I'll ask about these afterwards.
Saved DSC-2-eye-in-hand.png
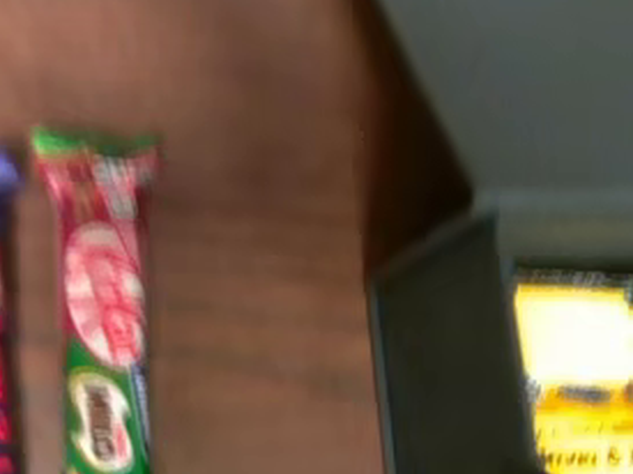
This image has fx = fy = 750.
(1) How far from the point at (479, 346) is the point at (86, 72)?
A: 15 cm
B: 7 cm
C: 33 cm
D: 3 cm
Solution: A
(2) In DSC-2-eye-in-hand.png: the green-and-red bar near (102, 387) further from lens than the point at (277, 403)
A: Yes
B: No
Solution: B
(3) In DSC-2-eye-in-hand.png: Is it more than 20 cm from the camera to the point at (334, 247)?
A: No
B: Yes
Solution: B
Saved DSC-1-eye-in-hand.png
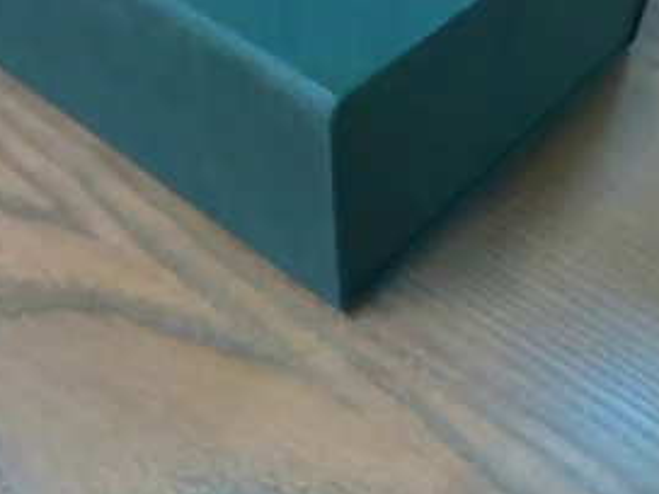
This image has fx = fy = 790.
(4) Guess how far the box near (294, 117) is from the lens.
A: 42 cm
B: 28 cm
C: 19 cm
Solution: C
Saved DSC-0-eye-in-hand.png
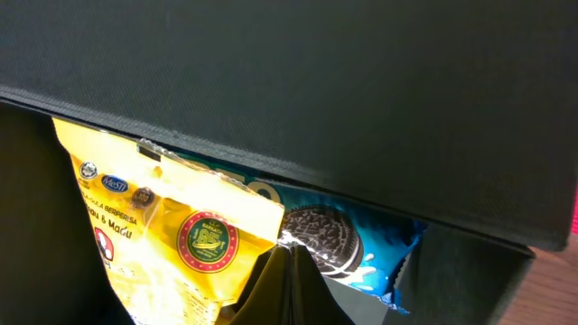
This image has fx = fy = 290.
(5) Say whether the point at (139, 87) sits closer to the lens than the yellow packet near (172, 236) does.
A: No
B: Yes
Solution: B
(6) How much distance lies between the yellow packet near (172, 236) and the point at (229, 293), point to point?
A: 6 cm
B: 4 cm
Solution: B
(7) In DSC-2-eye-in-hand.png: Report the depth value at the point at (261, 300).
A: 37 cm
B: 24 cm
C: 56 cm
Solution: B
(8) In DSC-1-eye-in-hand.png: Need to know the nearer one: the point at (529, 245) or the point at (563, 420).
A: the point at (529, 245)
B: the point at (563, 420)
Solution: B
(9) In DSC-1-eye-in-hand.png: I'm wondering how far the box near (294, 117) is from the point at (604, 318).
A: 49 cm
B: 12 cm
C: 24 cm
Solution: B
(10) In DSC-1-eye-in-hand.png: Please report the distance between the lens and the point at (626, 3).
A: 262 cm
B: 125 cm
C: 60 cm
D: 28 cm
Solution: D
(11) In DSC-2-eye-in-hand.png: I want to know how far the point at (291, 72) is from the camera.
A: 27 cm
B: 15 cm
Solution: A
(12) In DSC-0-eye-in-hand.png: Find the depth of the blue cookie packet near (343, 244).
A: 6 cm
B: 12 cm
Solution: B
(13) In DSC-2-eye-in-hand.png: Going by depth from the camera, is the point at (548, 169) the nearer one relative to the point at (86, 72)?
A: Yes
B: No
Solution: A
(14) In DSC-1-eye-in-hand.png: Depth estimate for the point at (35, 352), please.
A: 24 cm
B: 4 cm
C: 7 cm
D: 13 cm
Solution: A
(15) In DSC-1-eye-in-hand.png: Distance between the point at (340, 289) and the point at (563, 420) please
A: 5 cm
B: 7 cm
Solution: B
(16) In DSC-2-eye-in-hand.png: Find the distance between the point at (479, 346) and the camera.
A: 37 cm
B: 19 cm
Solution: B
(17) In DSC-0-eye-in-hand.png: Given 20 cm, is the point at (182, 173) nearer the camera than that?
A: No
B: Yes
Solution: B
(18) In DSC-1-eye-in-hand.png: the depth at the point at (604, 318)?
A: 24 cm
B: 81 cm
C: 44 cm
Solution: A
